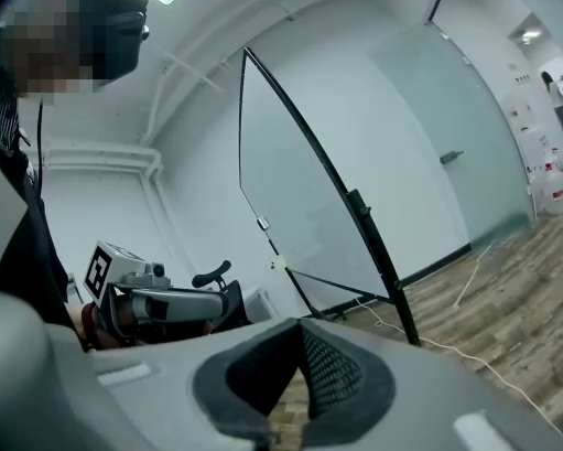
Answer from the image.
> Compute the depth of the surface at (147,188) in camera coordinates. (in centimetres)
About 195.2cm.
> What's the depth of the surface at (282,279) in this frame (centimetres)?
192.4cm from the camera.
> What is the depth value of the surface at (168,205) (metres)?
The surface at (168,205) sits about 2.123m away.
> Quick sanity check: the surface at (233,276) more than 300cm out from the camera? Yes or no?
no
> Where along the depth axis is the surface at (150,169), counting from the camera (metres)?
The camera is 1.921m from the surface at (150,169).
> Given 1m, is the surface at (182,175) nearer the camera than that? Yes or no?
no
